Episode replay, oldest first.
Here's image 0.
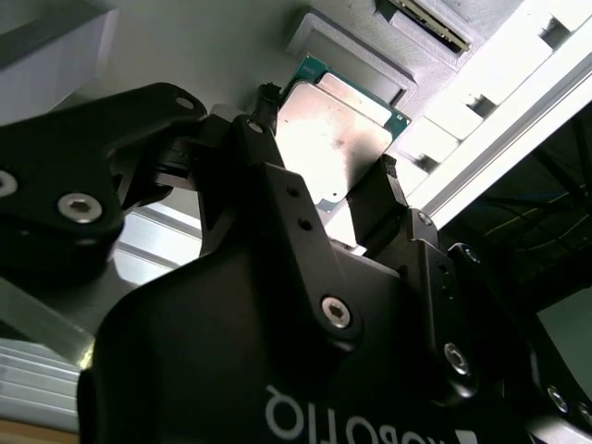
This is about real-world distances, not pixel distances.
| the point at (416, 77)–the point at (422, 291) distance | 11.7 centimetres |
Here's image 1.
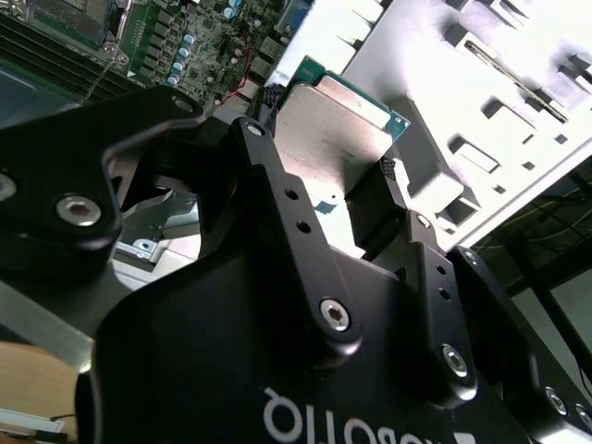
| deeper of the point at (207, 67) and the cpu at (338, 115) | The point at (207, 67) |
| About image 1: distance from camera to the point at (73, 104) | 35.1 centimetres |
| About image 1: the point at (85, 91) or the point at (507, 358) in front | The point at (507, 358) |
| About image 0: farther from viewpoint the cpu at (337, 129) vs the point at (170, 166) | The cpu at (337, 129) |
